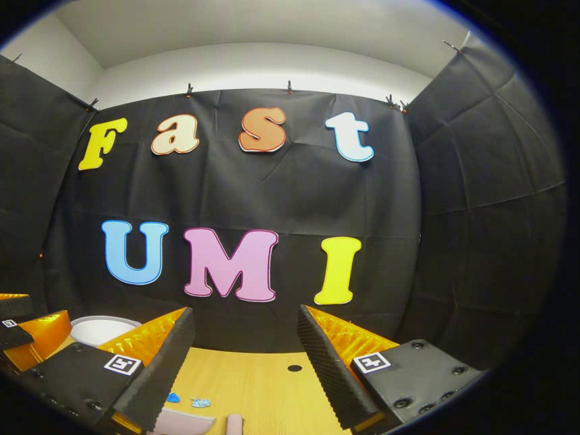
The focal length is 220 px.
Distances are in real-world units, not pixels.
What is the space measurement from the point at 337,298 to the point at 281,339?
327 mm

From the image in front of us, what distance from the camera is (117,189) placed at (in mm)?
781

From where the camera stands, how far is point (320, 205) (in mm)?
919

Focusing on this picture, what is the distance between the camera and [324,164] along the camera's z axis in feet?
3.104

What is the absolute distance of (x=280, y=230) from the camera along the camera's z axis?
878 millimetres

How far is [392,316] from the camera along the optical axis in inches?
36.96

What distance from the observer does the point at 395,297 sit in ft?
3.111

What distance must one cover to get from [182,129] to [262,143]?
39.8cm

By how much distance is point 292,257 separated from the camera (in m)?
0.875

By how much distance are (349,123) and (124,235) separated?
1282 mm

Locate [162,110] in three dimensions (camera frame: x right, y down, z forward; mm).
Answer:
(-646, -663, 878)

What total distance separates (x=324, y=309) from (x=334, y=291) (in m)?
0.104

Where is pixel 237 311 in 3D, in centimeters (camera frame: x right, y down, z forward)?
(-20.7, 45.8, 81.9)

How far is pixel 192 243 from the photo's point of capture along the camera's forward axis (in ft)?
2.672

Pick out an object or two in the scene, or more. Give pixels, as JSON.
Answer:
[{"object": "broom", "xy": [235, 430]}]
